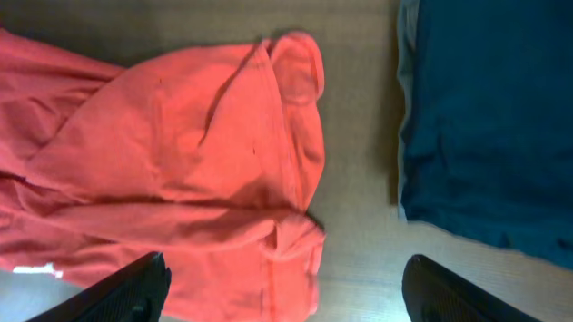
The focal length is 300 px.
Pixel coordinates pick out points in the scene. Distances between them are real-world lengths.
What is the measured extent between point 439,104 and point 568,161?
0.119 meters

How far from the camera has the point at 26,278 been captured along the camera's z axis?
362mm

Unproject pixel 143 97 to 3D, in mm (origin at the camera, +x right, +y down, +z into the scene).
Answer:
(-160, -71, 327)

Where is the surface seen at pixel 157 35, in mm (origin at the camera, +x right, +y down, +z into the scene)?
(-156, -151, 353)

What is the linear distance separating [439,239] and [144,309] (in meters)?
0.315

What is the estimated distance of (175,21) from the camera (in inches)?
13.82

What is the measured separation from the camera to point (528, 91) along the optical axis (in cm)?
25.6

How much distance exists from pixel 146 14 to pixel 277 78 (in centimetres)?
18.5

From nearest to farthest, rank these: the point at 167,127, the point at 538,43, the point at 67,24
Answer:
the point at 538,43 < the point at 167,127 < the point at 67,24

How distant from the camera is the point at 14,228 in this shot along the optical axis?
345mm

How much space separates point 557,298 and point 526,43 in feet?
0.849

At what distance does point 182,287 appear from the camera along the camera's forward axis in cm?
32.6

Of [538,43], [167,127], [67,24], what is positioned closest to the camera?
[538,43]

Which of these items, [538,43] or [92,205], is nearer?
[538,43]

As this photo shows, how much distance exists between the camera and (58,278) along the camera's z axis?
358 millimetres

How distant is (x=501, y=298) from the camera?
308 mm

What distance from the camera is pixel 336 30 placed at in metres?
0.332

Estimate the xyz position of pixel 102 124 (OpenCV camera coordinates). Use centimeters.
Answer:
(-20.8, -4.1, 32.9)

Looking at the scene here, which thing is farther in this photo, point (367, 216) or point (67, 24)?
point (67, 24)

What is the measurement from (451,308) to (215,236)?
27.2cm

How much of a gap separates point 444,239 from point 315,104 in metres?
0.201

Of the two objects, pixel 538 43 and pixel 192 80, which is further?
pixel 192 80

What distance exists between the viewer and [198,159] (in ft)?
1.077
